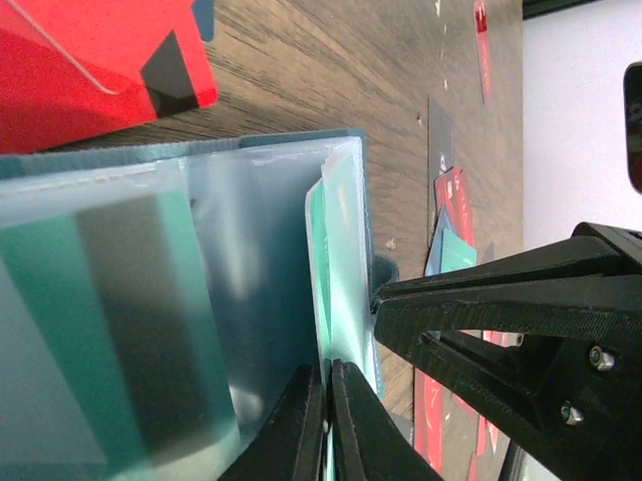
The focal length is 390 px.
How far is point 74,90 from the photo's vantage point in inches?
2.38

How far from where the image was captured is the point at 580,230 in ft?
0.500

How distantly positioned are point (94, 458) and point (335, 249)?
0.076 m

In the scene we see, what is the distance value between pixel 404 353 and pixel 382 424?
0.069 metres

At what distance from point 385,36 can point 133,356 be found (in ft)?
0.520

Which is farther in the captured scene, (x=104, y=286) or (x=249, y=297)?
(x=249, y=297)

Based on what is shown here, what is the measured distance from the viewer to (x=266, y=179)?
9.7 centimetres

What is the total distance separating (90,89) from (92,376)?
46 millimetres

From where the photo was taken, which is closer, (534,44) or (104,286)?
(104,286)

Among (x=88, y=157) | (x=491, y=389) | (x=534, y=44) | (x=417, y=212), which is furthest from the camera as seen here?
(x=534, y=44)

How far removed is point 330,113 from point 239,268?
6.6 cm

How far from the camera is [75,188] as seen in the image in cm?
6.0

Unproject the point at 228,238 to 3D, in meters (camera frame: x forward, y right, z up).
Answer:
(0.087, -0.021, 0.001)

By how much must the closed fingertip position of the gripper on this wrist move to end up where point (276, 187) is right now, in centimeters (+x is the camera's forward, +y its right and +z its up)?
(0.5, -1.3, 4.9)

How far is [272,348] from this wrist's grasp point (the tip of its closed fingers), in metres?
0.017

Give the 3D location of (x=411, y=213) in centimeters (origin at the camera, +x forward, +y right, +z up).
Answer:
(19.5, 4.3, 1.5)

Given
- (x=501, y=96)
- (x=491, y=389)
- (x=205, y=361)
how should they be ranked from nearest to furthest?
(x=205, y=361) → (x=491, y=389) → (x=501, y=96)

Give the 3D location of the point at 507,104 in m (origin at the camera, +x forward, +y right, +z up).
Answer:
(0.496, 0.232, 0.177)

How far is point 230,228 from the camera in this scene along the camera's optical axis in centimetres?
8.7

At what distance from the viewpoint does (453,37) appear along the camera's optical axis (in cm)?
26.8

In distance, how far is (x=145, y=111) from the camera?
71 millimetres

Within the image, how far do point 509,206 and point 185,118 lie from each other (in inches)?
19.80

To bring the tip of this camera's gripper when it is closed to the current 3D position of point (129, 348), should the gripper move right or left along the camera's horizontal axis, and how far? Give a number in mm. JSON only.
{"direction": "left", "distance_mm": 35}

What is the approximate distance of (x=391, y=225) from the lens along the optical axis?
0.568 feet

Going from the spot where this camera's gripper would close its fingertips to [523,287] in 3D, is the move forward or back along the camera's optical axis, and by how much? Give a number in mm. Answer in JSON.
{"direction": "forward", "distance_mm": 21}

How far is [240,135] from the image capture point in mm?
93

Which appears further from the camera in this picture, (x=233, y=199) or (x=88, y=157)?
(x=233, y=199)
